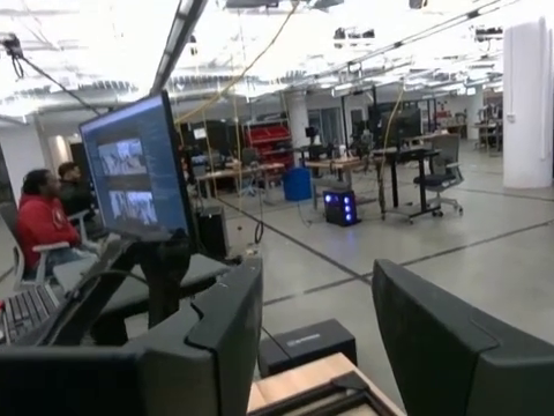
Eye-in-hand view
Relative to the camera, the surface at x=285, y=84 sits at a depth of 5.93 m.
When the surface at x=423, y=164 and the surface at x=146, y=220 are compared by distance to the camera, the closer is the surface at x=146, y=220.
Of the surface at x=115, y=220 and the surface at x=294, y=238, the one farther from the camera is the surface at x=294, y=238.
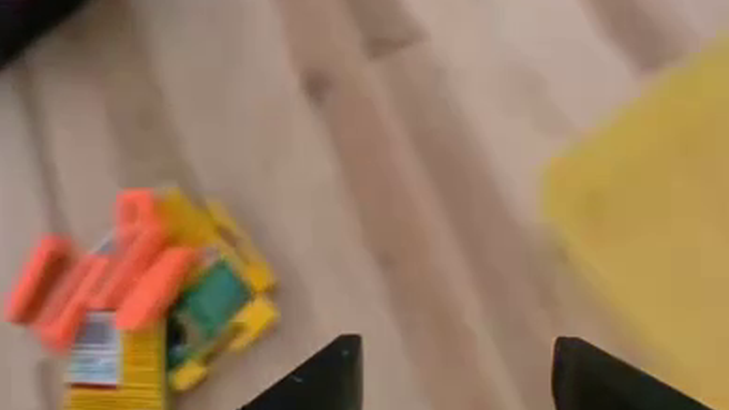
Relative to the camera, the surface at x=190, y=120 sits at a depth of 0.41 m.
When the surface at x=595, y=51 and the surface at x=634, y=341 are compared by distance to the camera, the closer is the surface at x=634, y=341.
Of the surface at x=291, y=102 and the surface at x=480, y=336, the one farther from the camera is the surface at x=291, y=102.
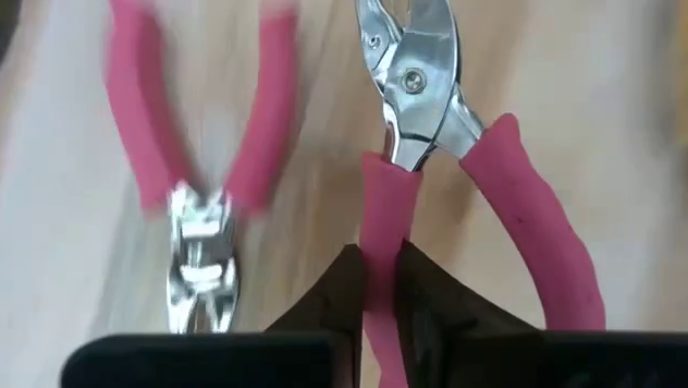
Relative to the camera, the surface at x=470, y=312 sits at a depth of 0.06 m.
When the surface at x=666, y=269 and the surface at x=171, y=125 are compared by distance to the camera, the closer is the surface at x=171, y=125.
